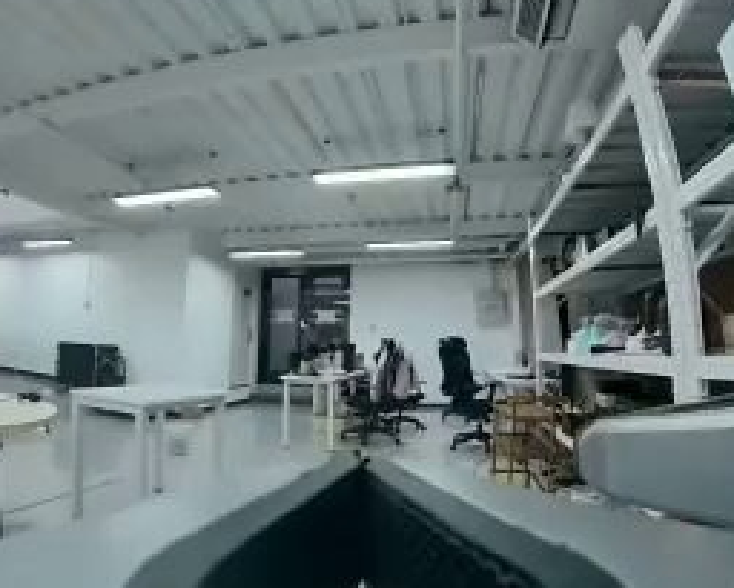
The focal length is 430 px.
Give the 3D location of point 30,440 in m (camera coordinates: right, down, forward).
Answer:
(-3.186, 1.470, 3.463)

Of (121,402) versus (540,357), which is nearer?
(121,402)

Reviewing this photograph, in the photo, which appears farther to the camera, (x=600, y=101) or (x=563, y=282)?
(x=600, y=101)

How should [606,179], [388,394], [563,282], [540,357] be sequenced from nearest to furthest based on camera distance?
1. [606,179]
2. [563,282]
3. [540,357]
4. [388,394]

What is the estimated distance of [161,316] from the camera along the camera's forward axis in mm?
5435

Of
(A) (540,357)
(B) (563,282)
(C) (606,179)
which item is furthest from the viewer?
(A) (540,357)

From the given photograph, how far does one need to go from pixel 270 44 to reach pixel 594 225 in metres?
2.412

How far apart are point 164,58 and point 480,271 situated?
4323mm

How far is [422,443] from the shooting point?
187.86 inches

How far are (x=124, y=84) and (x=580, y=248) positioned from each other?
311.9 centimetres

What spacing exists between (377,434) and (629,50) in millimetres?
4825

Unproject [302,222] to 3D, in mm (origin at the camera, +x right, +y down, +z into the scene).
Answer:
(-879, -971, 5792)

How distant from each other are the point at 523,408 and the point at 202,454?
2.910 meters

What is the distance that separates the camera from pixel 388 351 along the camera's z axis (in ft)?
16.048

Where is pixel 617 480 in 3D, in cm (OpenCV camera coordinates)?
(7.0, 5.3, 10.9)

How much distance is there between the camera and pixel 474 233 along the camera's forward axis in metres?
5.446

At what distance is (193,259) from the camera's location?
553.3 cm

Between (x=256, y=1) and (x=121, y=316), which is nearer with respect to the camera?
(x=256, y=1)

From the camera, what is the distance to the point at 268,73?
2382 mm

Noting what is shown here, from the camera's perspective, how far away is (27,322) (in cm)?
540.8

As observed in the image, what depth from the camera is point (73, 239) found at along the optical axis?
5.379m

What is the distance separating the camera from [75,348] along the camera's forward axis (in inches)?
213.29

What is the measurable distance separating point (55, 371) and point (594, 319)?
662.4cm
